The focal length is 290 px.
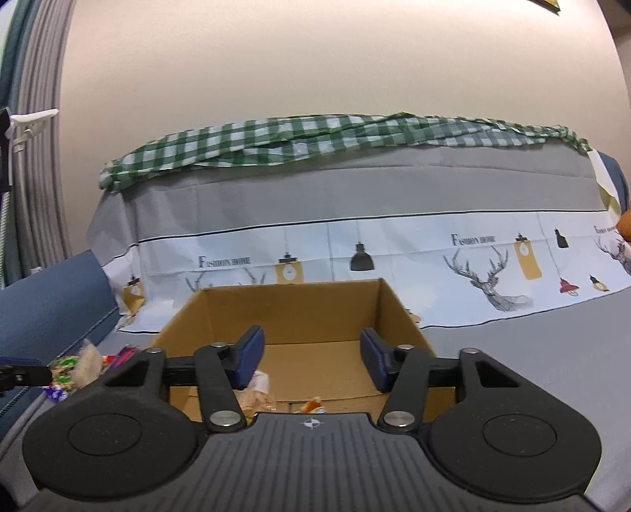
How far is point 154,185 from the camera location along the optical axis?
2.182 ft

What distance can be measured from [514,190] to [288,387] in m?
0.777

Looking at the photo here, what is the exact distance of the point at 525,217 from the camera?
663 millimetres

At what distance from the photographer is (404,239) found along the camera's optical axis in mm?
672

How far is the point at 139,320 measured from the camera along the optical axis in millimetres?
571

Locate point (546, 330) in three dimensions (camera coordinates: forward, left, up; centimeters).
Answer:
(42.8, -45.5, -13.0)

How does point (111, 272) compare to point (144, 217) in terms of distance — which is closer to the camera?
point (111, 272)

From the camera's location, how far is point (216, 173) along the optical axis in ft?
2.204

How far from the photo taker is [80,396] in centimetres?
5.1

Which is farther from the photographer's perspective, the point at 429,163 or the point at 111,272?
the point at 429,163

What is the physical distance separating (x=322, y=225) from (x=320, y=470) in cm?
65.0

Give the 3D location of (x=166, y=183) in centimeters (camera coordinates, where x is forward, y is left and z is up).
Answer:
(66.9, 37.7, 20.8)

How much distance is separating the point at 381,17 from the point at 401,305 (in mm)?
945

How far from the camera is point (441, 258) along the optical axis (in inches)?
25.79

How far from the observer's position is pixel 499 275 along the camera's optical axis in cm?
61.5

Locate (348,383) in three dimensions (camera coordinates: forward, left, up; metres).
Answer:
(0.360, -0.046, -0.156)

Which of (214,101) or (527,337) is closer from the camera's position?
(527,337)

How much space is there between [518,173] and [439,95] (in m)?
0.337

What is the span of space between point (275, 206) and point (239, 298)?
0.314 m

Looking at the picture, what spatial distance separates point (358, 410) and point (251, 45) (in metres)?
0.992

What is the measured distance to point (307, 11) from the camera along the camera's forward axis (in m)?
0.696

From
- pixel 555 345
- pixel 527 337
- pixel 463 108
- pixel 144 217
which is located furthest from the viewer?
pixel 463 108

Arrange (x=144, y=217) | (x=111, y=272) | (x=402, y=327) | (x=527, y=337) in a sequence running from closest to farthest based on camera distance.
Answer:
(x=402, y=327) < (x=527, y=337) < (x=111, y=272) < (x=144, y=217)
